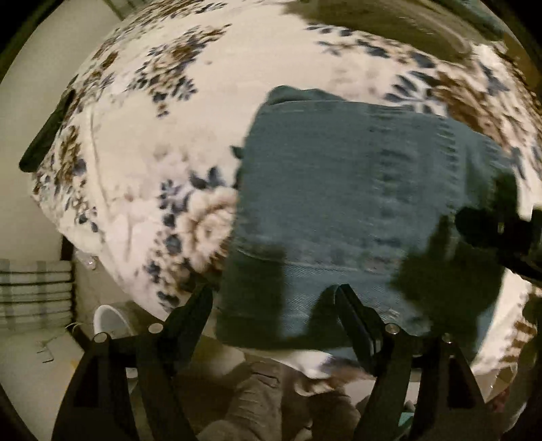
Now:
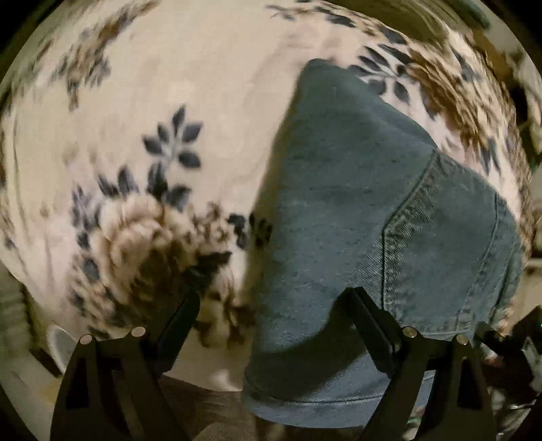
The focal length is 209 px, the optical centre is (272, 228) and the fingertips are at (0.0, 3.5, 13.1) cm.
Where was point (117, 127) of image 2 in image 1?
[208, 136]
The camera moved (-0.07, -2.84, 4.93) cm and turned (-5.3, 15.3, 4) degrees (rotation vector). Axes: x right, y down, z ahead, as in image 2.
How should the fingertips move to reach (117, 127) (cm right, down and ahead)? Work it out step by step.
In image 1: (208, 136)
Lens distortion: too large to triangulate
Depth ≈ 12.5 cm
Right of the camera ≈ -13.2 cm
Down from the camera ≈ -8.6 cm
From the fingertips = (right, down, depth) - fingertips = (-13.2, -8.6, 12.5) - (0.0, 3.5, 13.1) = (-13.2, -12.1, -0.6) cm
Between the fingers? no
